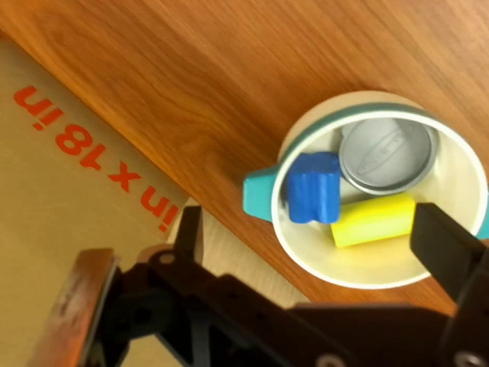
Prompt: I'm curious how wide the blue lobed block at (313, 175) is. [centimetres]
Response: Approximately 3.5 centimetres.

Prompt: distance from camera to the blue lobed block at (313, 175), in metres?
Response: Approximately 0.259 metres.

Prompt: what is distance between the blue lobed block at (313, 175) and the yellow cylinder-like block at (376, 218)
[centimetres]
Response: Approximately 6.2 centimetres.

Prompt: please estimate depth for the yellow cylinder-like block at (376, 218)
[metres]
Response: Approximately 0.280 metres.

